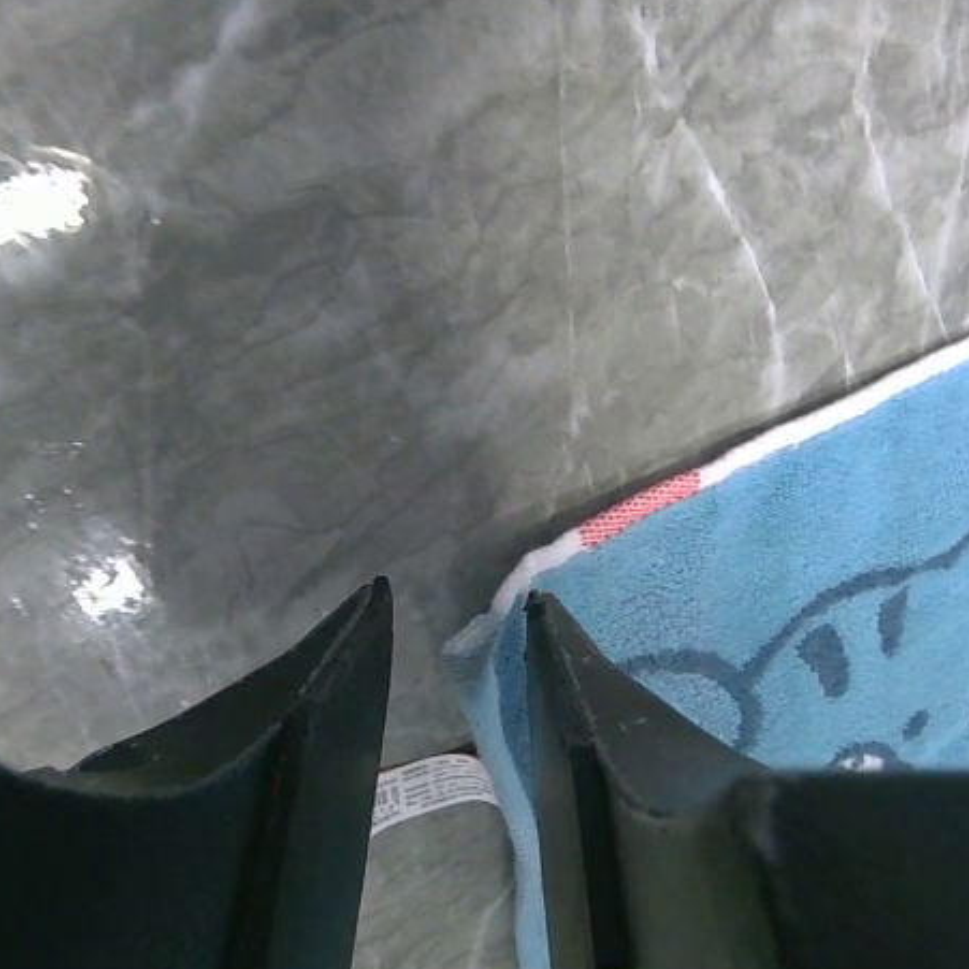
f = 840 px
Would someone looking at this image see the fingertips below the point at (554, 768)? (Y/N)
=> N
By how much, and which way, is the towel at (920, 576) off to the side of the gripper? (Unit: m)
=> 0.115 m to the right
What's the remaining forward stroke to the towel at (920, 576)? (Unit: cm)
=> approx. 4.3 cm
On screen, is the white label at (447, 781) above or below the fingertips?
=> below
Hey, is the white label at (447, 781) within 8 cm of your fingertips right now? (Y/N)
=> Y
